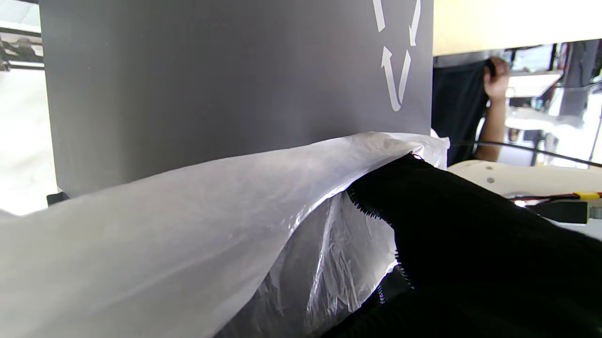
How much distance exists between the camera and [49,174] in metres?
0.29

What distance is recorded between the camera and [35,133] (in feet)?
0.92

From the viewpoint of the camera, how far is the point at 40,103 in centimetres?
28.5

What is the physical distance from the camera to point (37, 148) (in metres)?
0.28

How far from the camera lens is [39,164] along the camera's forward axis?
0.28 m

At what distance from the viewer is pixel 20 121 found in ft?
0.89

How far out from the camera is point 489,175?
0.29m

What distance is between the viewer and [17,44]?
0.27 meters
